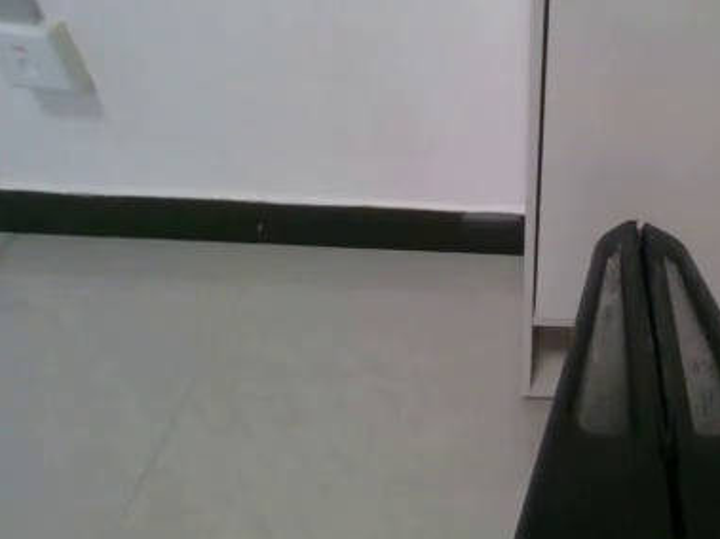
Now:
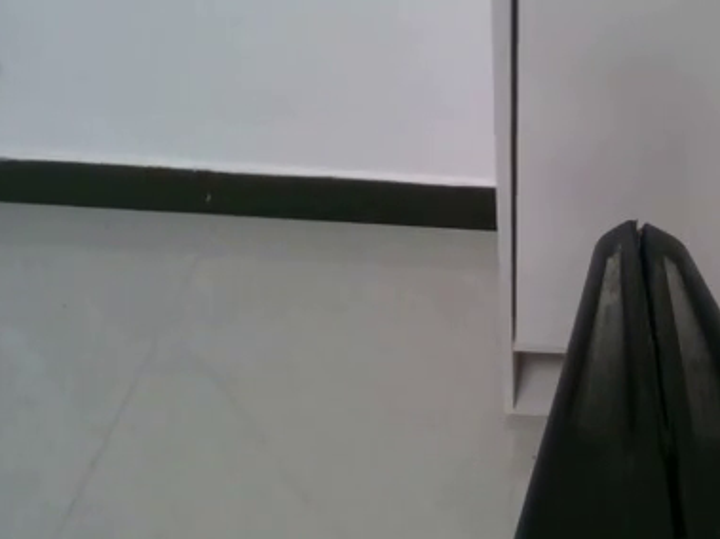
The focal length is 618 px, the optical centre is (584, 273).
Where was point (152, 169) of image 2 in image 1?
[216, 202]
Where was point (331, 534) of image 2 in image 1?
[380, 494]
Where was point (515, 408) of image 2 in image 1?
[531, 390]
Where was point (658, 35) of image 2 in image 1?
[652, 46]
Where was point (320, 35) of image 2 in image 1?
[372, 83]
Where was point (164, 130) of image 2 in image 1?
[231, 167]
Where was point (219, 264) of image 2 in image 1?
[270, 282]
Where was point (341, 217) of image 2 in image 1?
[375, 242]
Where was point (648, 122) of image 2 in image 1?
[646, 112]
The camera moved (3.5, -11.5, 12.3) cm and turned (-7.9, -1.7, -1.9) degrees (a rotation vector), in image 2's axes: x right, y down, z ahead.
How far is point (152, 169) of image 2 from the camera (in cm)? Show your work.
Same point in image 1: (216, 202)
Lens distortion: small
With the camera's turn undone = (216, 202) rotated by (7.9, 1.7, 1.9) degrees = (235, 104)
Shift in x = 235 - 152 = 83 px
Pixels from centre = 235 - 584 = -349 px
Depth = (focal length · move right - pixels from centre · move ahead) / shift = (618 · 3.5 - (-349) · 12.3) / 83 = (2163 - (-4292.7)) / 83 = 6455.7 / 83 = 77.8 cm
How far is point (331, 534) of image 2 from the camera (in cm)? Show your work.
Same point in image 1: (380, 494)
Lens distortion: small
With the camera's turn undone = (380, 494) rotated by (7.9, 1.7, 1.9) degrees = (402, 394)
Shift in y = 394 - 534 = -140 px
Pixels from centre = 394 - 273 = 121 px
Depth = (focal length · move down - pixels from centre · move ahead) / shift = (618 · (-11.5) - 121 · 12.3) / (-140) = (-7107 - 1488.3) / (-140) = -8595.3 / (-140) = 61.4 cm
